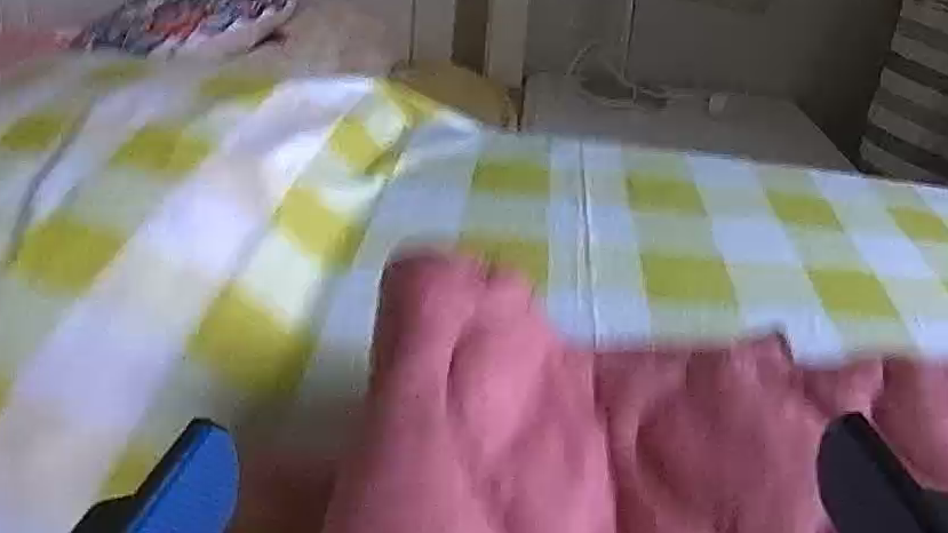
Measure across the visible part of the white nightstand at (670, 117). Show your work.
True size ≈ 52.7 cm
Endpoints: (525, 99), (827, 137)
Size in pixels = √((827 − 525)² + (137 − 99)²) = 304 px
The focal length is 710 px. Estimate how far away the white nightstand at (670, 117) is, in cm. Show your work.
Distance from the camera = focal length × true size ÷ size in pixels = 710 × 52.7 ÷ 304 = 123.1 cm
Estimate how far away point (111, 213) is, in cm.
33.7
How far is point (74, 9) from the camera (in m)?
1.26
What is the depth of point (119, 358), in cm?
27.2
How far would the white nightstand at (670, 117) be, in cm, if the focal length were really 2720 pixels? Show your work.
Distance from the camera = focal length × true size ÷ size in pixels = 2720 × 52.7 ÷ 304 = 471.5 cm
